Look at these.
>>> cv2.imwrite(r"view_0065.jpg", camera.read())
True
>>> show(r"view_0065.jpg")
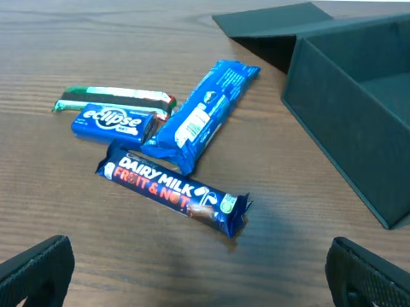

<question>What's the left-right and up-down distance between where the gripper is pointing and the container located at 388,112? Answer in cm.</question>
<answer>14.1 cm to the right, 1.1 cm up.</answer>
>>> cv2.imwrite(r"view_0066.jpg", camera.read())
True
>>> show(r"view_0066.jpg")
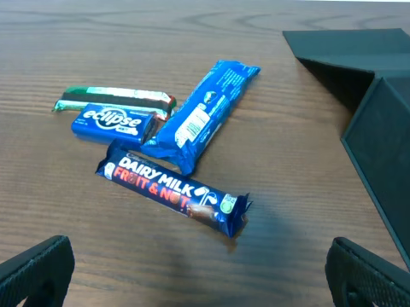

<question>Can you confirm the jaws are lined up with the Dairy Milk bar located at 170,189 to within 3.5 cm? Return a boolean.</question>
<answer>False</answer>
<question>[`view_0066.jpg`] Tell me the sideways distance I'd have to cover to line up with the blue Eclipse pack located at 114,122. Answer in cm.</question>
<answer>8.3 cm to the left.</answer>
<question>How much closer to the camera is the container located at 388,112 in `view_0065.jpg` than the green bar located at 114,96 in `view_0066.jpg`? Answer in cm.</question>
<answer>10.8 cm.</answer>
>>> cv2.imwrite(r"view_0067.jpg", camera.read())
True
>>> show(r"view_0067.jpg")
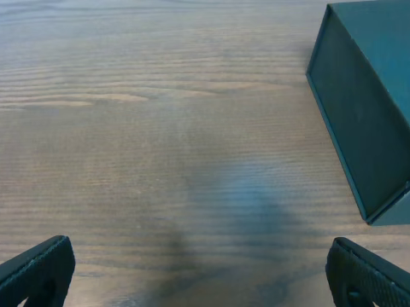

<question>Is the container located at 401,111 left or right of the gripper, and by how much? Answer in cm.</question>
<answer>12.4 cm to the right.</answer>
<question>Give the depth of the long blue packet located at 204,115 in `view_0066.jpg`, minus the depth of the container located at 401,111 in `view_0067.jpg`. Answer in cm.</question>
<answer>9.5 cm.</answer>
